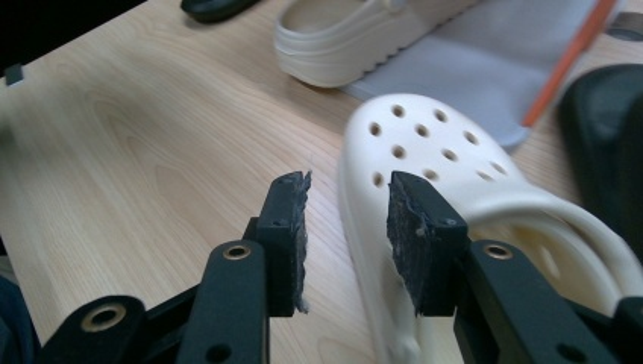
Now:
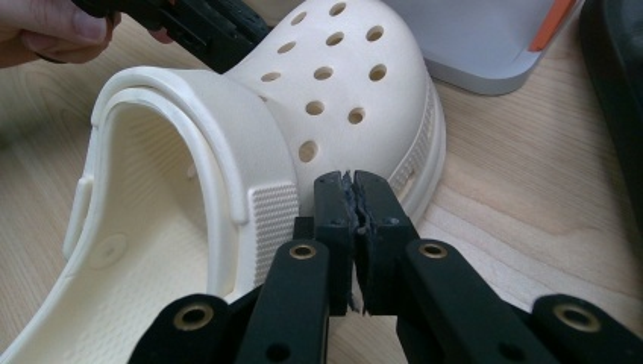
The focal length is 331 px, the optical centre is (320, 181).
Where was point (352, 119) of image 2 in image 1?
hidden
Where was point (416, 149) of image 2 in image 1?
hidden
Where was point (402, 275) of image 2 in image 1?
on the gripper
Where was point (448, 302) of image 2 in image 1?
on the gripper
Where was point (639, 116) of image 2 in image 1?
[600, 184]
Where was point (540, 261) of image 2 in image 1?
hidden
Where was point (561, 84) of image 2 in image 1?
[546, 153]
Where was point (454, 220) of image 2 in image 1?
hidden
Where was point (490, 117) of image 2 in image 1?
hidden
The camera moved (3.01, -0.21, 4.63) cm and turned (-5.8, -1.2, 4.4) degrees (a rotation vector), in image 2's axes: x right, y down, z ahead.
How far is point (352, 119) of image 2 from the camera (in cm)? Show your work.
Match in image 1: hidden, so can't triangulate
Estimated depth ~ 11.3 cm
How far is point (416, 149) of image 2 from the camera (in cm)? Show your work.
Match in image 1: hidden, so can't triangulate
Estimated depth ~ 12.7 cm
